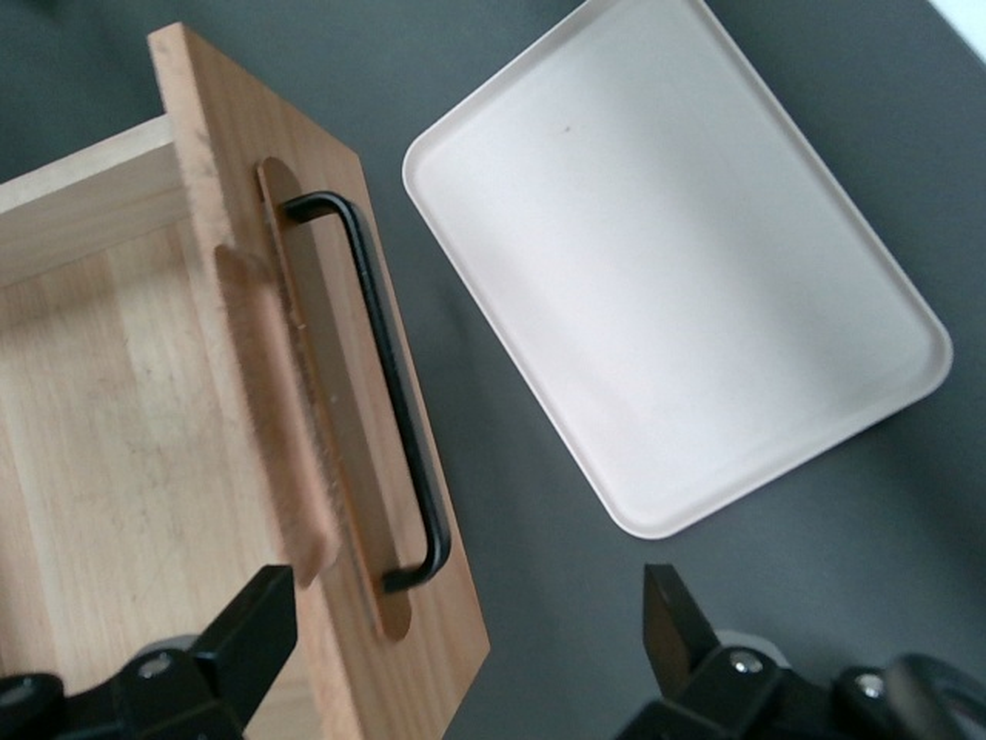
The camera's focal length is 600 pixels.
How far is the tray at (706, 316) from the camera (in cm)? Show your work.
Actual size ≈ 39.4 cm
Edges: (537, 40), (802, 462)
Size in pixels = √((802 - 537)² + (462 - 40)²) = 498 px
Distance from the camera = focal length × actual size / size in pixels = 600 × 39.4 / 498 = 47.5 cm
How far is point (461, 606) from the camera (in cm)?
31.3
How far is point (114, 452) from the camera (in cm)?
34.0
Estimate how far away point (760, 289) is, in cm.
44.7
